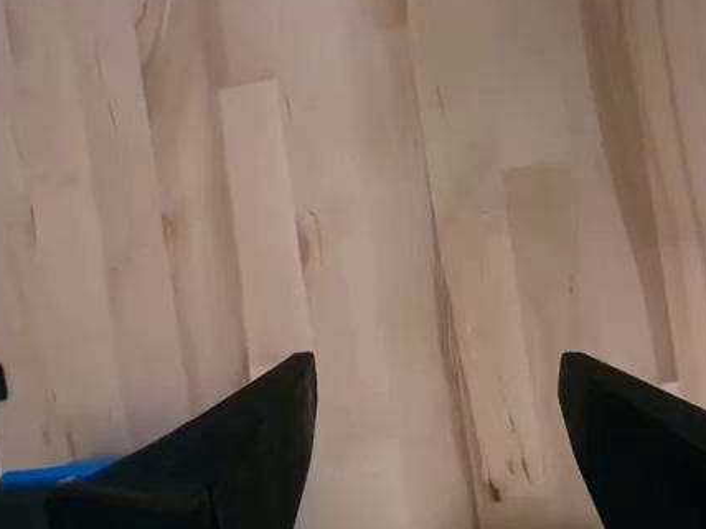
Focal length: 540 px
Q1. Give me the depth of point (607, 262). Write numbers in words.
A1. thirty-three centimetres

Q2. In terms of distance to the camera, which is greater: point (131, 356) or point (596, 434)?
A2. point (131, 356)

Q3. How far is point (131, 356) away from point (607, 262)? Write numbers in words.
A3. thirty-three centimetres

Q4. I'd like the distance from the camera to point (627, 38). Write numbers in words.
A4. thirty-four centimetres

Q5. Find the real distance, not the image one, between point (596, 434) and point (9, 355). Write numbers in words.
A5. forty-two centimetres

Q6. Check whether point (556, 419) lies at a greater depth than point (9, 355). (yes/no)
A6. no

